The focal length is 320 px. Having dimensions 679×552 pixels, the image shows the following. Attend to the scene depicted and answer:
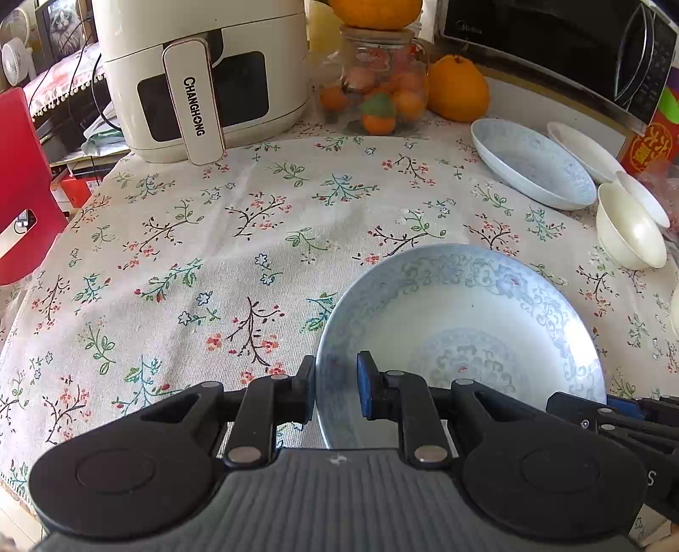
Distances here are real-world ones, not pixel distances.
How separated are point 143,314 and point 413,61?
1.191ft

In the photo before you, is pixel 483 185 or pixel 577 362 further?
pixel 483 185

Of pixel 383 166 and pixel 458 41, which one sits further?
pixel 458 41

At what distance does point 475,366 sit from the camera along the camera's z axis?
16.7 cm

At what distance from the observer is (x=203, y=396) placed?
0.085m

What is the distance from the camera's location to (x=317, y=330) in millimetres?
187

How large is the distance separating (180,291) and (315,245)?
0.101m

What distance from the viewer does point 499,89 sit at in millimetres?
398

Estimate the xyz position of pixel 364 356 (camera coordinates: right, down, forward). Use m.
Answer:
(0.012, 0.029, 0.137)

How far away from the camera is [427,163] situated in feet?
0.940

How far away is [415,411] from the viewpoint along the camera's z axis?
7.9 centimetres

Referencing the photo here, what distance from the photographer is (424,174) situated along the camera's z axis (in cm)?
28.3

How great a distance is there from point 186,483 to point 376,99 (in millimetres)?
347

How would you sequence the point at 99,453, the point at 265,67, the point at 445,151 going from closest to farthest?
the point at 99,453, the point at 265,67, the point at 445,151

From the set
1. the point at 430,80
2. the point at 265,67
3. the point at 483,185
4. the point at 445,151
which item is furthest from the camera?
the point at 430,80

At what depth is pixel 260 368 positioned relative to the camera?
17.3 cm

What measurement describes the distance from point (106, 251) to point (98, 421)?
0.494 feet

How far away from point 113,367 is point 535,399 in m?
0.267

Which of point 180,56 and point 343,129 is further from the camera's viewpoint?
point 343,129

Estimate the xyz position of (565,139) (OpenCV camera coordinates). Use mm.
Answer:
(400, -262, 400)

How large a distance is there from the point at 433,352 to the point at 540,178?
11.64 inches

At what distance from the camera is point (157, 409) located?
74mm

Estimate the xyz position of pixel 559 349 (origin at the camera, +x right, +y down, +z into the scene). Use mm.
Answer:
(142, 38, 163)
